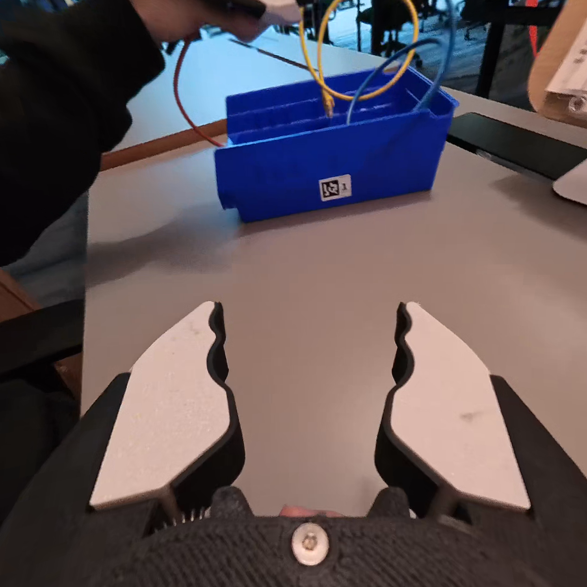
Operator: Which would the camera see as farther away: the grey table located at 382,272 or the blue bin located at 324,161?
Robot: The blue bin, by depth.
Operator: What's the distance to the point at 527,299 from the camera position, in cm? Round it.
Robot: Somewhere near 28 cm.
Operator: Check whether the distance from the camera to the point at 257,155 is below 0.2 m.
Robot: Nope
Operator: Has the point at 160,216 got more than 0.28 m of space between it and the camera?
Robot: Yep
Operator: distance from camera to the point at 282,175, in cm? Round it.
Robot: 41 cm.
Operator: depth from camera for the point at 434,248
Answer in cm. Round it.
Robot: Approximately 36 cm.
